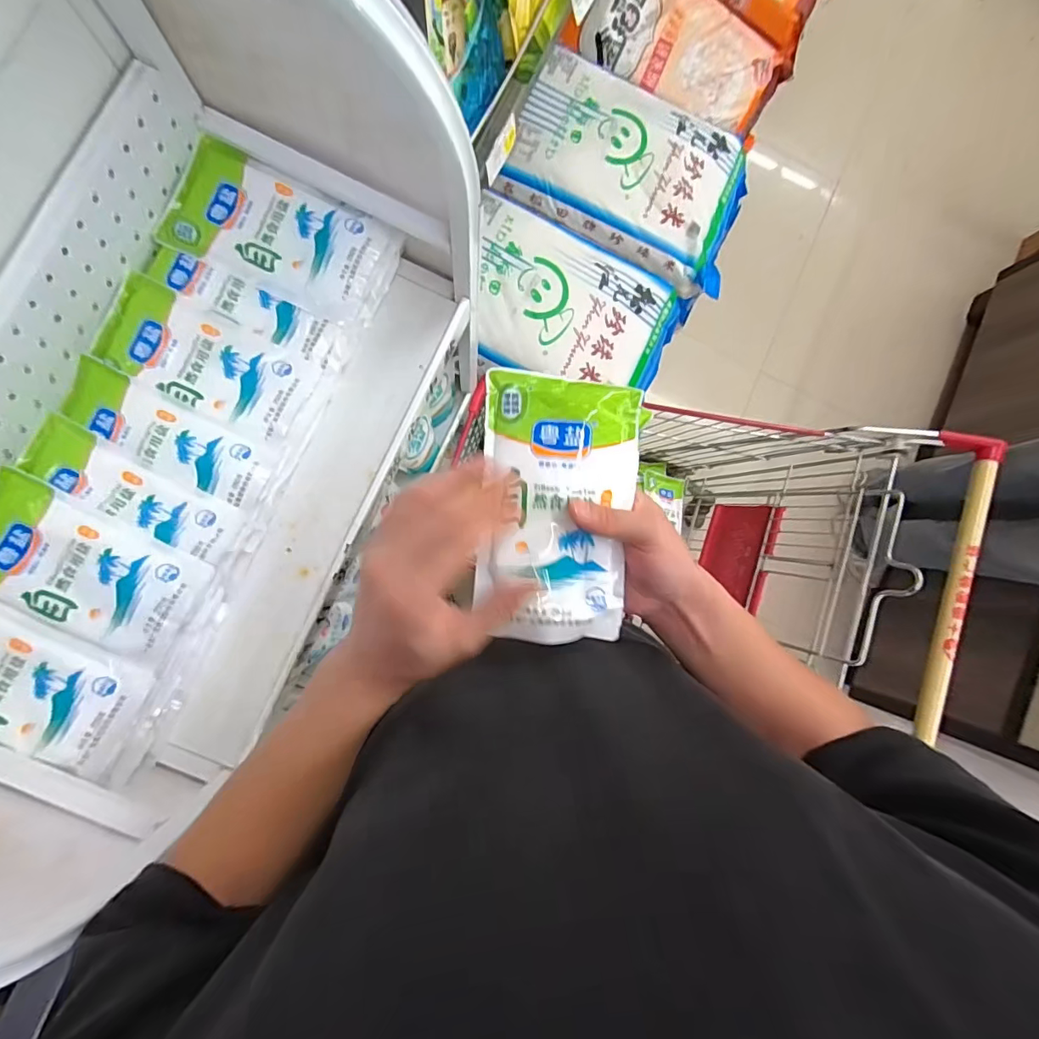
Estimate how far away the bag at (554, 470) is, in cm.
35.1
